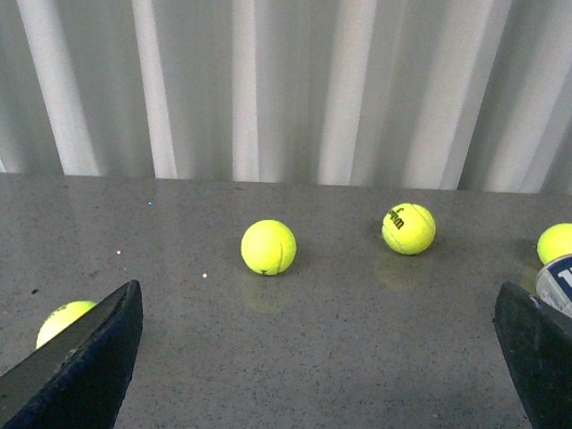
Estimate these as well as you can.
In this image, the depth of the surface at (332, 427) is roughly 37 cm.
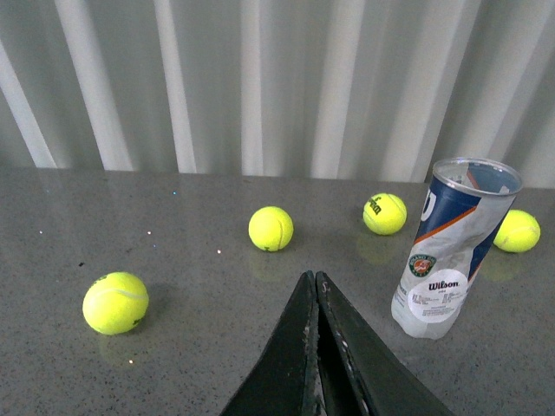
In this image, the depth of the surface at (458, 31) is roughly 56 cm.
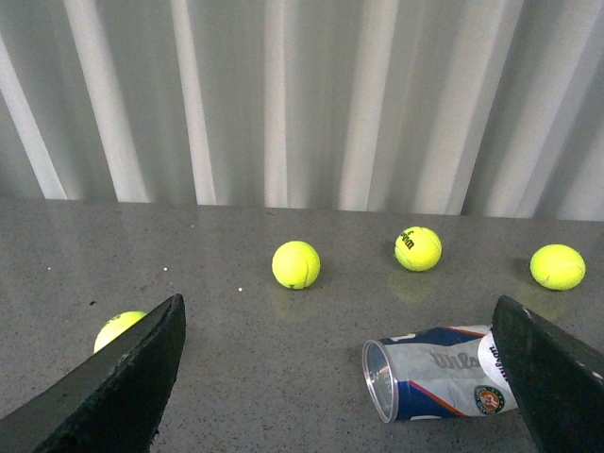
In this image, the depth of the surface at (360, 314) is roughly 50 cm.
